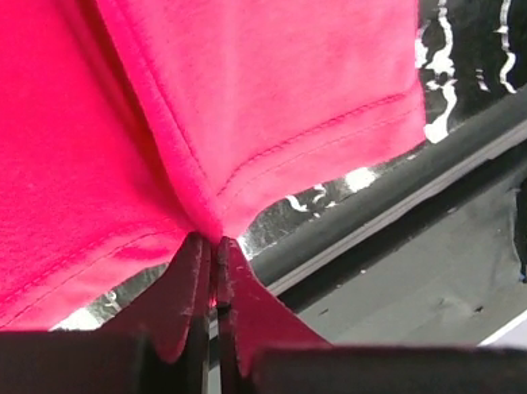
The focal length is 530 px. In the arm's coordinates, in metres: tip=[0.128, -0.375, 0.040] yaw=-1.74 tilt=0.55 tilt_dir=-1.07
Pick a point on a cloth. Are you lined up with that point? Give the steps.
Cloth: at (65, 62)
Spot straight below the gripper: (202, 233)
Offset right in the image ≈ -0.030 m
Offset up in the image ≈ 0.053 m
Image right, in the arm's axes = (cos(yaw), sin(yaw)) = (cos(-1.74), sin(-1.74)) = (-0.168, -0.986)
Image up, in the arm's axes = (-sin(yaw), cos(yaw)) = (0.986, -0.168)
Move = offset right * image right + offset up * image up = -0.030 * (-0.168, -0.986) + 0.053 * (0.986, -0.168) = (0.057, 0.021) m
Target = tip + move = (0.128, -0.375) + (0.057, 0.021) = (0.185, -0.354) m
Length of the move = sqrt(0.057^2 + 0.021^2) = 0.061 m
Lined up (within 0.02 m)? 0.061 >= 0.02, so no
